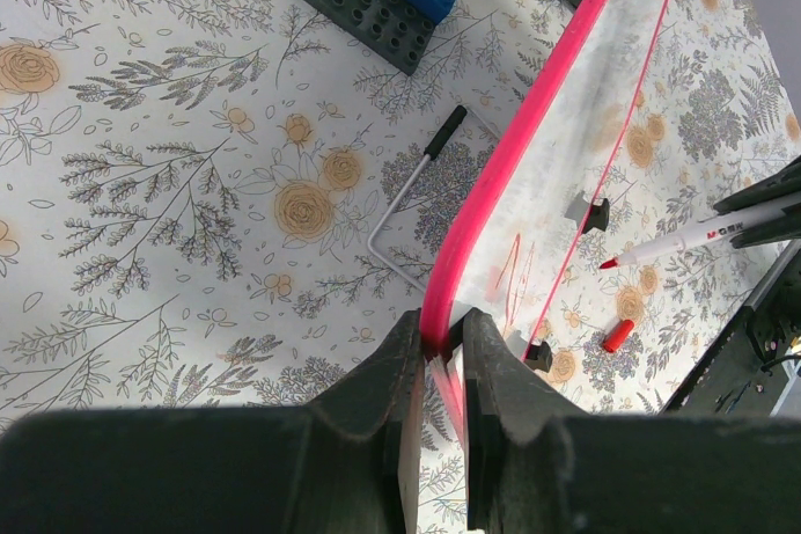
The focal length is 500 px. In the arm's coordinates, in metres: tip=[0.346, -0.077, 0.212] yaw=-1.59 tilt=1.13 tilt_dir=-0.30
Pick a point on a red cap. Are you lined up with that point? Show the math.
Red cap: at (611, 343)
Where the gripper would land, going straight down: (293, 338)
Gap right in the image ≈ 0.289 m
Gap up in the image ≈ 0.001 m
Image right, in the arm's axes = (cos(yaw), sin(yaw)) = (cos(-1.59), sin(-1.59)) = (-0.019, -1.000)
Image up, in the arm's axes = (-sin(yaw), cos(yaw)) = (1.000, -0.019)
Move = gap right × image right + gap up × image up = 0.289 × (-0.019, -1.000) + 0.001 × (1.000, -0.019) = (-0.004, -0.289) m
New position = tip + move = (0.346, -0.077) + (-0.004, -0.289) = (0.342, -0.366) m
Length of the move = √((-0.004)² + (-0.289)²) = 0.289 m
Lined up (within 0.02 m)? 0.289 ≥ 0.02, so no
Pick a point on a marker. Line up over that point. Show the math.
Marker: at (721, 227)
Where the gripper would land, going straight down: (293, 338)
Gap right in the image ≈ 0.122 m
Gap up in the image ≈ 0.042 m
Image right, in the arm's axes = (cos(yaw), sin(yaw)) = (cos(-1.59), sin(-1.59)) = (-0.019, -1.000)
Image up, in the arm's axes = (-sin(yaw), cos(yaw)) = (1.000, -0.019)
Move = gap right × image right + gap up × image up = 0.122 × (-0.019, -1.000) + 0.042 × (1.000, -0.019) = (0.040, -0.123) m
New position = tip + move = (0.346, -0.077) + (0.040, -0.123) = (0.386, -0.200) m
Length of the move = √(0.040² + (-0.123)²) = 0.129 m
Lined up before the move (within 0.02 m)? 0.129 ≥ 0.02, so no
